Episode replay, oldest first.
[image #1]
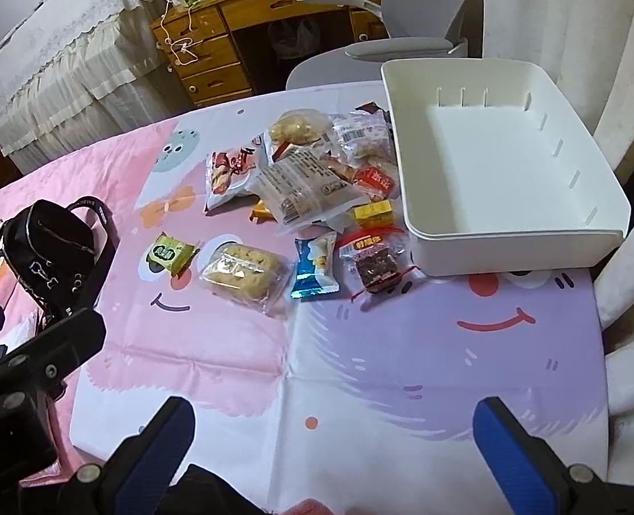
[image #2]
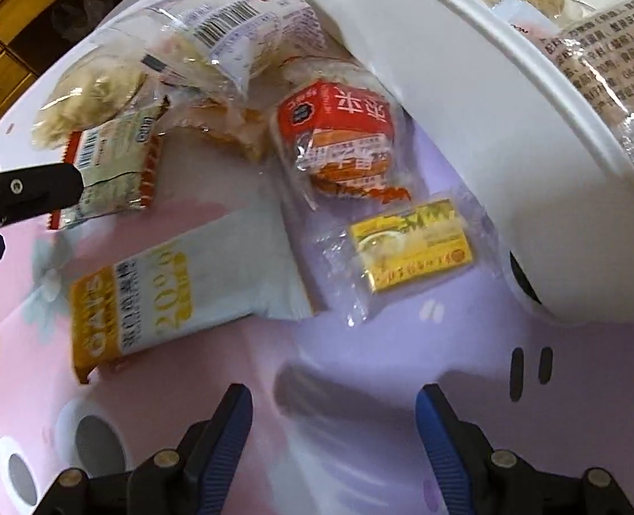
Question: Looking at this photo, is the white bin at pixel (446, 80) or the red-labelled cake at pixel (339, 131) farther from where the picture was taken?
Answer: The red-labelled cake.

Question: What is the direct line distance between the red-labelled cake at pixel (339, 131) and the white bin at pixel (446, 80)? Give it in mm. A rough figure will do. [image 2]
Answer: 44 mm.

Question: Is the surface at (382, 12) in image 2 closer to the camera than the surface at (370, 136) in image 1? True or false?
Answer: True.

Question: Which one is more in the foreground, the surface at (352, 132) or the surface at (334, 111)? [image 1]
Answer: The surface at (352, 132).

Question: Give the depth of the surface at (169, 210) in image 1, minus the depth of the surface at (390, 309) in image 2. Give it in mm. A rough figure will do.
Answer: 376 mm.

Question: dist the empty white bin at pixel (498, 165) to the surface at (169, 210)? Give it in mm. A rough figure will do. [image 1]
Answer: 483 mm.

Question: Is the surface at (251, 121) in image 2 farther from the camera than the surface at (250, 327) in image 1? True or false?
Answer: False.

